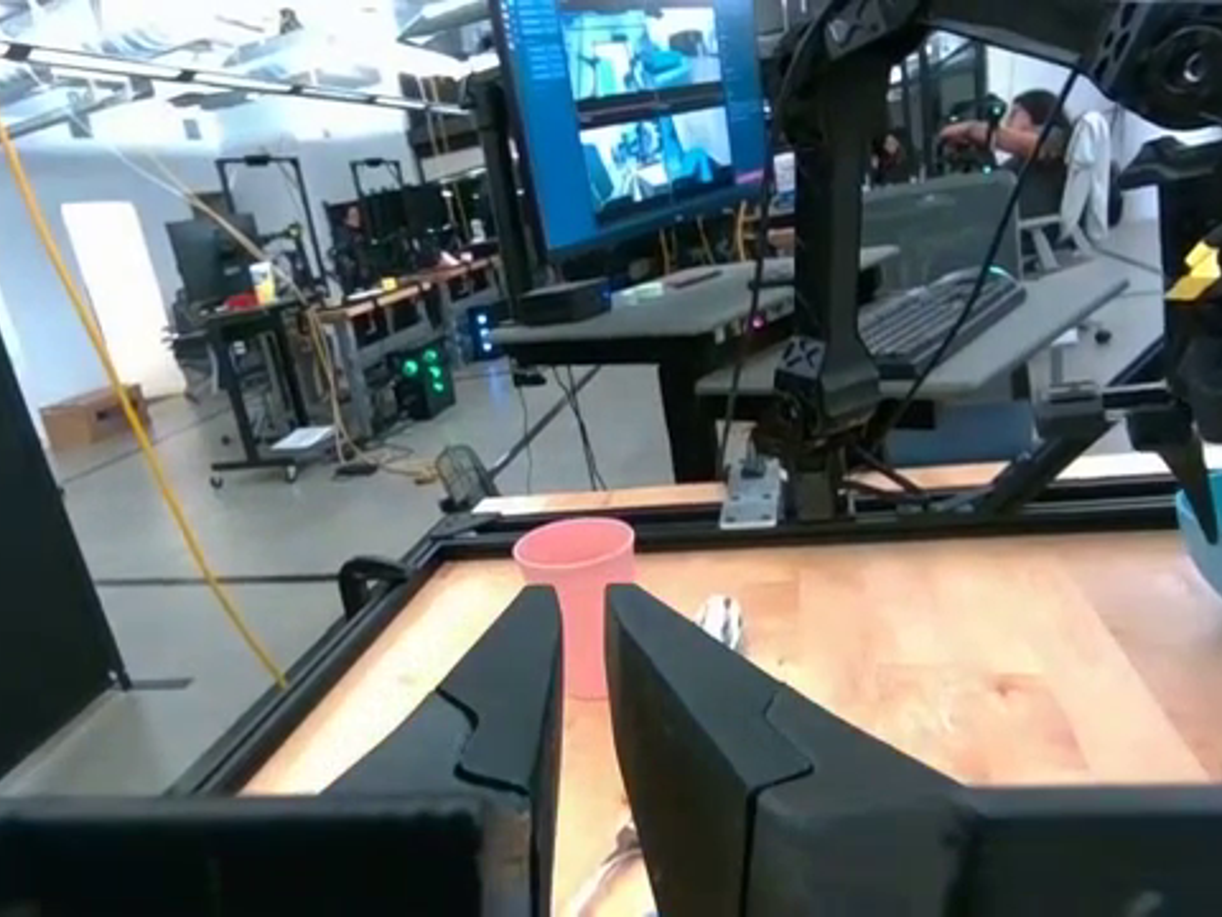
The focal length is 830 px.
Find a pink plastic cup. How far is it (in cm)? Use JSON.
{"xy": [599, 546], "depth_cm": 58.5}
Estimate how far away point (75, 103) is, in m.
4.943
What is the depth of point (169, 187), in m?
5.018
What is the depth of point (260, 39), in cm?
511.0
